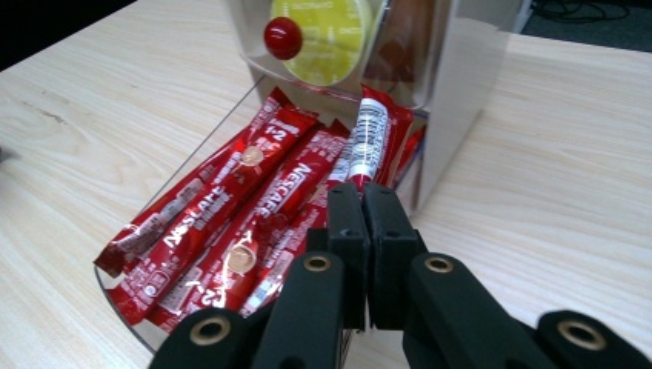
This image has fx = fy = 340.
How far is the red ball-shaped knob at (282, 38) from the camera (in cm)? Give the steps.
Physical size ~ 1.6 cm
Opposite edges: (263, 38), (302, 38)
Size in the image = 302 - 263 = 39 px
Depth = focal length * physical size / size in the image = 340 * 1.6 / 39 = 13.9 cm
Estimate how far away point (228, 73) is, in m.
0.39
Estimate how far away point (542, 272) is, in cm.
20.4
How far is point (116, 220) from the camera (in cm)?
27.1
